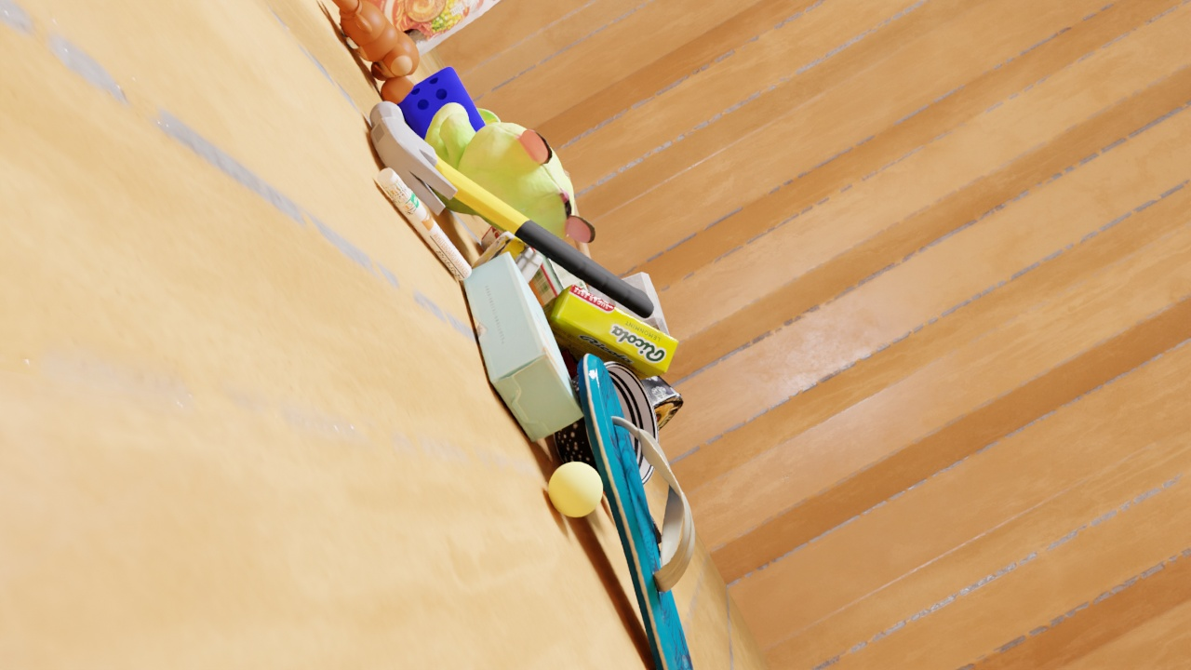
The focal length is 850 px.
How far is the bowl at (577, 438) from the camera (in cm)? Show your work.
Edge pixels: (620, 364), (592, 465)
True span ≈ 9.9 cm
Span in pixels = √((620 − 592)² + (465 − 364)²) = 105 px
Distance = focal length × true span ÷ span in pixels = 850 × 9.9 ÷ 105 = 80.1 cm
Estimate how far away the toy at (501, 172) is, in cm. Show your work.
Edge pixels: (431, 119), (594, 228)
True span ≈ 20.2 cm
Span in pixels = √((594 − 431)² + (228 − 119)²) = 196 px
Distance = focal length × true span ÷ span in pixels = 850 × 20.2 ÷ 196 = 87.6 cm
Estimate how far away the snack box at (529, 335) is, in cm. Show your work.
Edge pixels: (481, 265), (554, 433)
True span ≈ 15.6 cm
Span in pixels = √((554 − 481)² + (433 − 265)²) = 183 px
Distance = focal length × true span ÷ span in pixels = 850 × 15.6 ÷ 183 = 72.5 cm
